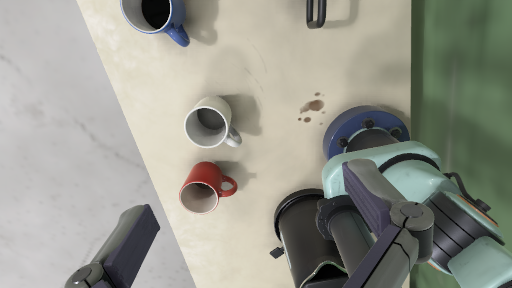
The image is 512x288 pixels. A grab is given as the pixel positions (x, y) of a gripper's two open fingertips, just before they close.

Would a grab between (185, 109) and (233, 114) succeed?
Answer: Yes

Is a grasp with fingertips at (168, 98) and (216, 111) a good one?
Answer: No

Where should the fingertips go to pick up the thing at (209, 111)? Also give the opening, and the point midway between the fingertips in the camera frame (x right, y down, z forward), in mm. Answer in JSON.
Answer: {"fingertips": [[194, 103], [232, 123]], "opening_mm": 90, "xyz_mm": [-89, -65, 559]}

